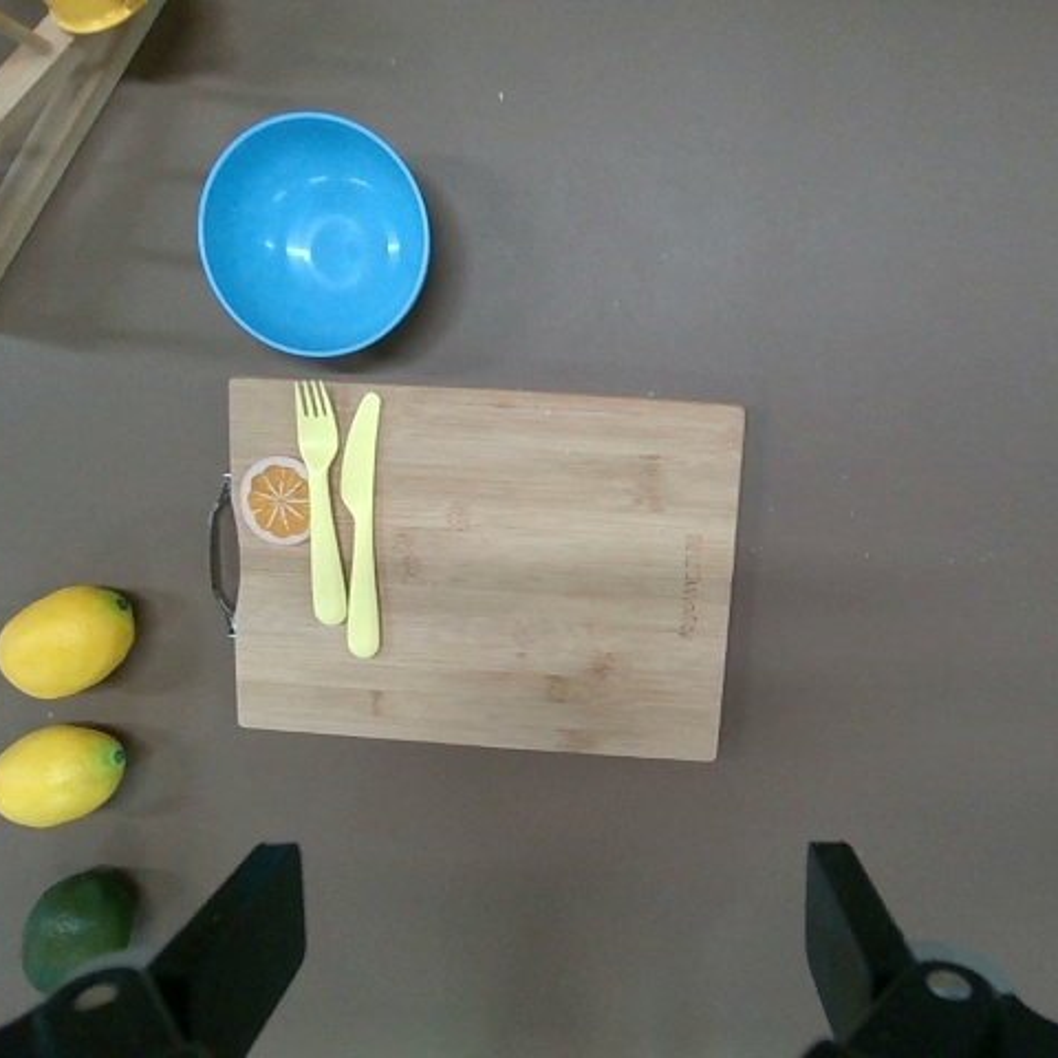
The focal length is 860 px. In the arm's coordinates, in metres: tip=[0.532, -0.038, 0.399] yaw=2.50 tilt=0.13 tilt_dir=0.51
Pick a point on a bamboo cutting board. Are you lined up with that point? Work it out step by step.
Bamboo cutting board: at (556, 530)
Spot straight below the gripper: (627, 510)
Gap right in the image ≈ -0.045 m
Gap up in the image ≈ -0.011 m
Image right, in the arm's axes = (cos(yaw), sin(yaw)) = (cos(2.50), sin(2.50)) = (-0.801, 0.598)
Image up, in the arm's axes = (-sin(yaw), cos(yaw)) = (-0.598, -0.801)
Move = gap right * image right + gap up * image up = -0.045 * (-0.801, 0.598) + (-0.011) * (-0.598, -0.801) = (0.043, -0.018) m
Target = tip + move = (0.532, -0.038) + (0.043, -0.018) = (0.575, -0.056) m
Length of the move = sqrt(0.043^2 + (-0.018)^2) = 0.047 m
Lined up (within 0.02 m)? 0.047 >= 0.02, so no
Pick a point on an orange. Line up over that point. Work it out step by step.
Orange: at (278, 483)
Spot straight below the gripper: (627, 510)
Gap right in the image ≈ -0.221 m
Gap up in the image ≈ 0.021 m
Image right, in the arm's axes = (cos(yaw), sin(yaw)) = (cos(2.50), sin(2.50)) = (-0.801, 0.598)
Image up, in the arm's axes = (-sin(yaw), cos(yaw)) = (-0.598, -0.801)
Move = gap right * image right + gap up * image up = -0.221 * (-0.801, 0.598) + 0.021 * (-0.598, -0.801) = (0.164, -0.149) m
Target = tip + move = (0.532, -0.038) + (0.164, -0.149) = (0.696, -0.187) m
Length of the move = sqrt(0.164^2 + (-0.149)^2) = 0.222 m
Lined up before the move (within 0.02 m)? 0.222 >= 0.02, so no
